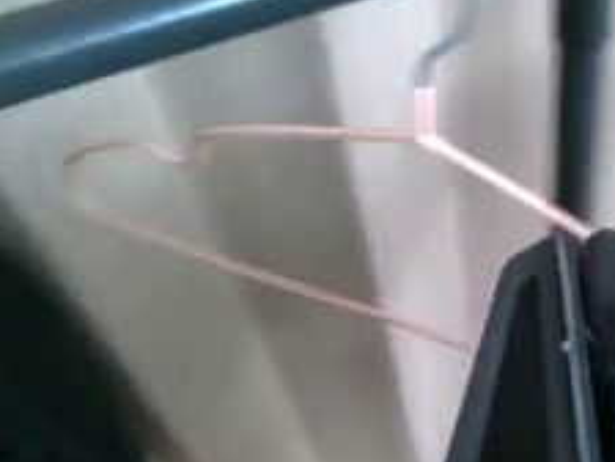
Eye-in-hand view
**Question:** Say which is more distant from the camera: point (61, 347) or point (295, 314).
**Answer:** point (295, 314)

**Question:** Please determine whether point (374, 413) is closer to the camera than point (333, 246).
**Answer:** no

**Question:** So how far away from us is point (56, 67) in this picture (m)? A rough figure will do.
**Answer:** 0.23

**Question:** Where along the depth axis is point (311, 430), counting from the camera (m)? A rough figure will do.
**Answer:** 0.86

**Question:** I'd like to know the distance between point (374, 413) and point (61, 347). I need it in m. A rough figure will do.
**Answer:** 0.38

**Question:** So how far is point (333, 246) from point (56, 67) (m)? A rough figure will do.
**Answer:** 0.46

